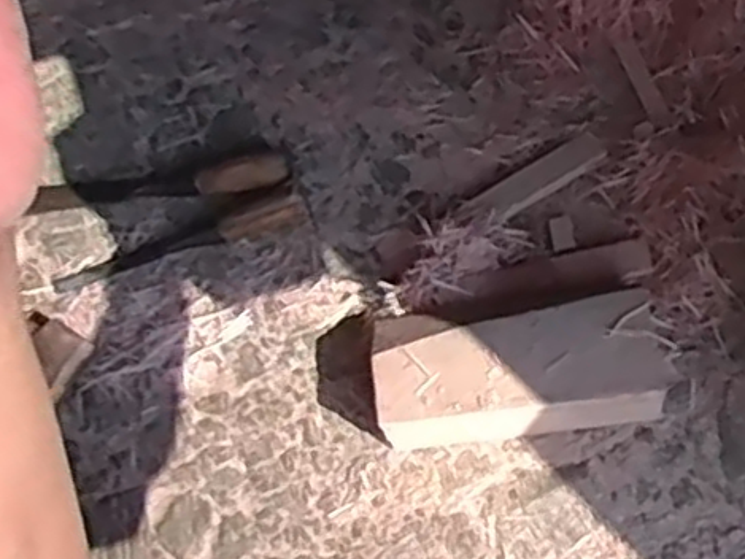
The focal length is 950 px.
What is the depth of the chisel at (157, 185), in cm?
97.7
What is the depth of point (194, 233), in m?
0.921
